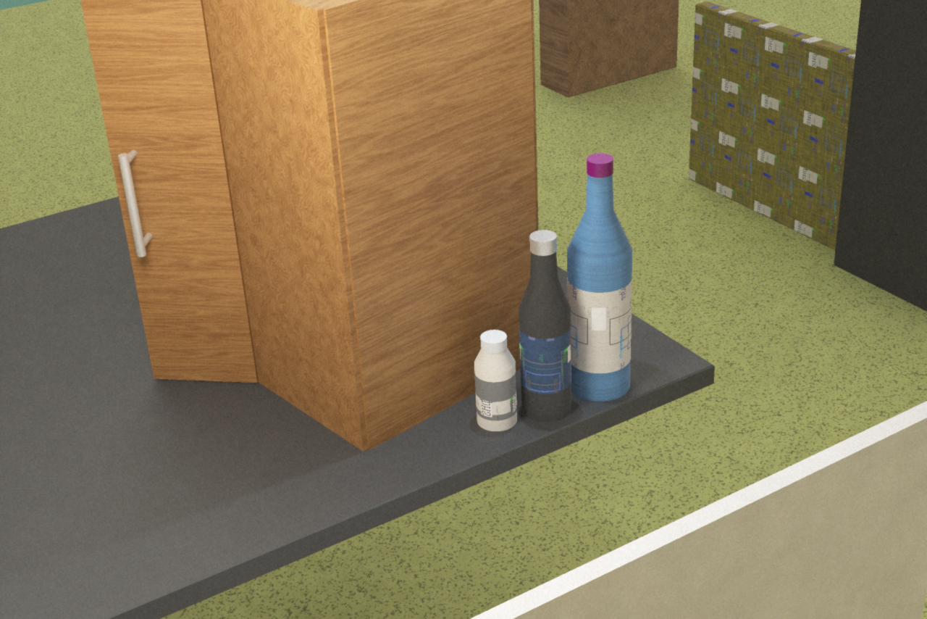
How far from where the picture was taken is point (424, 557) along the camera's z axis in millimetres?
2386

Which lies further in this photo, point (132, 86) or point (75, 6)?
point (75, 6)

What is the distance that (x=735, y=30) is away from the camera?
340.5 centimetres

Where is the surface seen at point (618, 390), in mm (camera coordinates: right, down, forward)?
(187, 98, 1594)

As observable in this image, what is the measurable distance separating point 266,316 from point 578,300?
375 mm

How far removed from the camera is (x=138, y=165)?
5.028 feet

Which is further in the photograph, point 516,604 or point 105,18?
point 105,18

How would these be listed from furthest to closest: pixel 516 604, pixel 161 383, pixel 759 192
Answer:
pixel 759 192, pixel 161 383, pixel 516 604

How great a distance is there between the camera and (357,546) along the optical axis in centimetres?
242.3

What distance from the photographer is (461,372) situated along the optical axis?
5.227ft

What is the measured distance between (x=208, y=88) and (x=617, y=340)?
0.552 m

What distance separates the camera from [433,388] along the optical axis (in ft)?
5.145

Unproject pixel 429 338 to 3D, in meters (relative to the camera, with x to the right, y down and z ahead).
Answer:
(-0.039, 0.033, 1.534)

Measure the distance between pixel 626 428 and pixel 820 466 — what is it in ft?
4.770

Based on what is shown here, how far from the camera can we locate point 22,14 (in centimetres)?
552.0

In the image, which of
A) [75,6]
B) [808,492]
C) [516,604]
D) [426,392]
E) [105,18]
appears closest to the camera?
[516,604]

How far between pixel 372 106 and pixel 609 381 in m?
0.459

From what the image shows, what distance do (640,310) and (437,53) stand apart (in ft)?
5.939

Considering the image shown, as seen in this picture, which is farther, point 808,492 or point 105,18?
point 105,18

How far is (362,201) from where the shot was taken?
1.390 meters

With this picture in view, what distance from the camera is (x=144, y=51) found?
1.460 meters

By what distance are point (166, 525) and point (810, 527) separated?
2.212 feet

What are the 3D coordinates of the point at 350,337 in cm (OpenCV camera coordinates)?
(-12.4, 3.1, 145.3)
